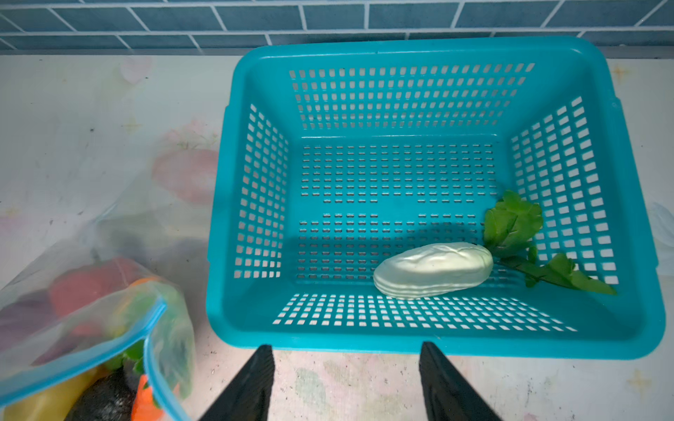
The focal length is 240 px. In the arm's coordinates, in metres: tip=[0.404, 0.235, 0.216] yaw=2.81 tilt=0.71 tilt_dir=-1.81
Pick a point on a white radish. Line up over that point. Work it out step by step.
White radish: pixel (434, 269)
Going straight down, the gripper lands at: (351, 316)
Error right in the image ≈ 0.083 m
Error up in the image ≈ 0.038 m
Image right, in the arm's axes = (cos(yaw), sin(yaw)) = (cos(2.81), sin(2.81)) = (-0.946, 0.326)
Image up, in the arm's axes = (-sin(yaw), cos(yaw)) = (-0.326, -0.946)
Move = error right · image right + error up · image up = 0.083 · (-0.946, 0.326) + 0.038 · (-0.326, -0.946) = (-0.091, -0.009) m
Goal = tip + move = (0.404, 0.235) + (-0.091, -0.009) = (0.313, 0.226) m
Distance to move = √((-0.091)² + (-0.009)²) = 0.091 m
Already lined up (within 0.02 m)? 0.091 ≥ 0.02, so no
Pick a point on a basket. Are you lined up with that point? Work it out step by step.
Basket: pixel (511, 342)
Going straight down, the gripper lands at: (351, 316)
Error right in the image ≈ 0.117 m
Error up in the image ≈ -0.014 m
Image right, in the arm's axes = (cos(yaw), sin(yaw)) = (cos(2.81), sin(2.81)) = (-0.946, 0.326)
Image up, in the arm's axes = (-sin(yaw), cos(yaw)) = (-0.326, -0.946)
Move = error right · image right + error up · image up = 0.117 · (-0.946, 0.326) + (-0.014) · (-0.326, -0.946) = (-0.106, 0.051) m
Goal = tip + move = (0.404, 0.235) + (-0.106, 0.051) = (0.298, 0.286) m
Distance to move = √((-0.106)² + 0.051²) = 0.118 m
Lined up (within 0.02 m)? 0.118 ≥ 0.02, so no
